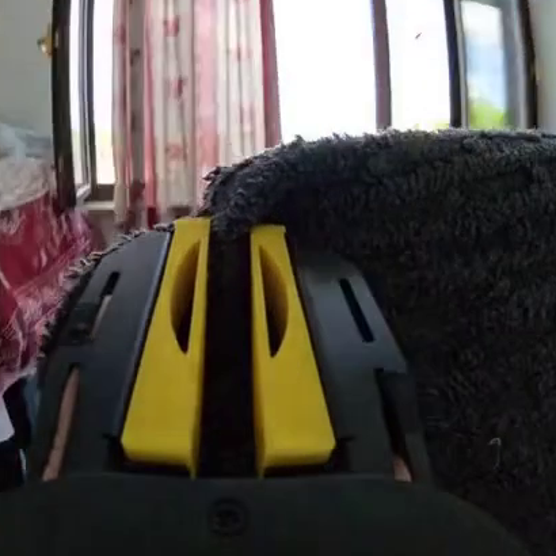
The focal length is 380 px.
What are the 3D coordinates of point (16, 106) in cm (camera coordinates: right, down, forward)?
(-127.6, -81.1, 145.7)

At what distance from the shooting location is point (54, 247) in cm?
137.5

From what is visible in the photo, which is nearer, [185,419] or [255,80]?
[185,419]

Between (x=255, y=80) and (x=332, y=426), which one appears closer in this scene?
(x=332, y=426)

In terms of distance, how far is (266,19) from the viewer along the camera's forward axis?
175.8 cm

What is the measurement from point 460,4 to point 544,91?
0.892m

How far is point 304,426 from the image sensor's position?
0.070 metres

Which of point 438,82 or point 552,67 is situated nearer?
point 552,67

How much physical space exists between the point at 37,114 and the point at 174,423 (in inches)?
78.54

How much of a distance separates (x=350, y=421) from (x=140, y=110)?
200.6 centimetres

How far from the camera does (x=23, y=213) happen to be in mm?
1171

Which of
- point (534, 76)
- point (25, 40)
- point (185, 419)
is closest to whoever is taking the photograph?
point (185, 419)

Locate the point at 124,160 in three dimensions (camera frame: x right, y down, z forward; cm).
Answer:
(-78.4, -58.9, 177.9)

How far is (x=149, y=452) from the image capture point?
2.50 inches

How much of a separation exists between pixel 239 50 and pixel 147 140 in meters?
0.686

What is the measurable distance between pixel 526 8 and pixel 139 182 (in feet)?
8.416

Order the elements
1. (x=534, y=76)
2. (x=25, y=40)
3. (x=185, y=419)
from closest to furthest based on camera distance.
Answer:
(x=185, y=419) → (x=25, y=40) → (x=534, y=76)

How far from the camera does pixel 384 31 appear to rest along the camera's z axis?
2074 mm

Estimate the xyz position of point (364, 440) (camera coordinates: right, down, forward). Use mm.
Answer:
(16, 31, 69)

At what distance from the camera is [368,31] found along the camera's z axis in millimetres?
2064

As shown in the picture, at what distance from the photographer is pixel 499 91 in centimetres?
206.8

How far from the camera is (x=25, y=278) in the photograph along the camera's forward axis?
1075mm

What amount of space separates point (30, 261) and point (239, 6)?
1635mm
